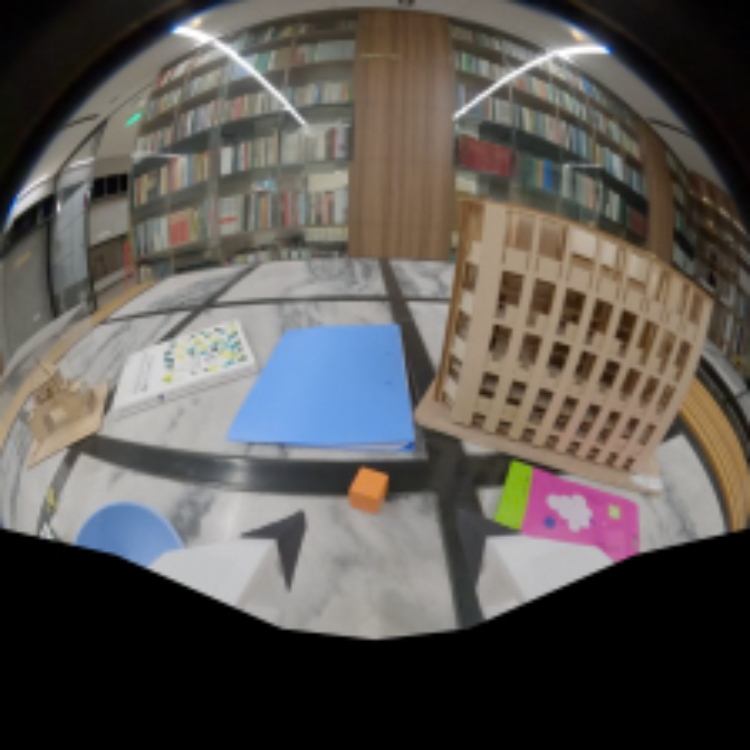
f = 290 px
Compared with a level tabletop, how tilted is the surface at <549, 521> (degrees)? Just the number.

1

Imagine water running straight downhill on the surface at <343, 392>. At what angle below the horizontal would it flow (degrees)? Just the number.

3

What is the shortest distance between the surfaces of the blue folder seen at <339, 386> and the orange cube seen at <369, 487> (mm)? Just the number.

54

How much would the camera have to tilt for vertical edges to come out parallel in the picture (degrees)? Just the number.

33

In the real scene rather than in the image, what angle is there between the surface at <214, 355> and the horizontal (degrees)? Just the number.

1

